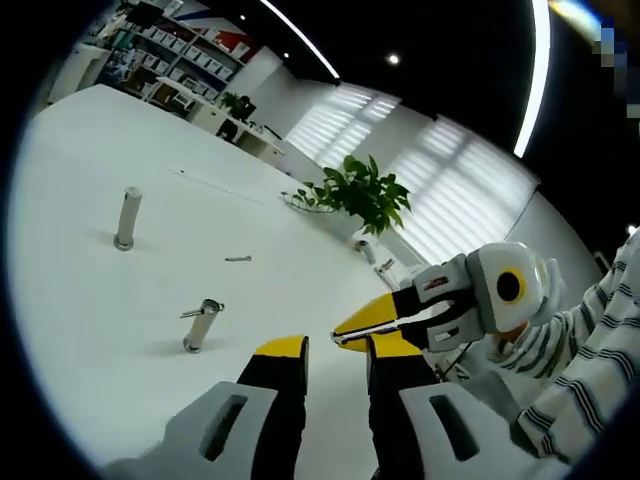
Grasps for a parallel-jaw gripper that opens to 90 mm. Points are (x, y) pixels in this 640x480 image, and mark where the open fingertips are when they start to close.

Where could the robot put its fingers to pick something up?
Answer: [[177, 300], [217, 354]]

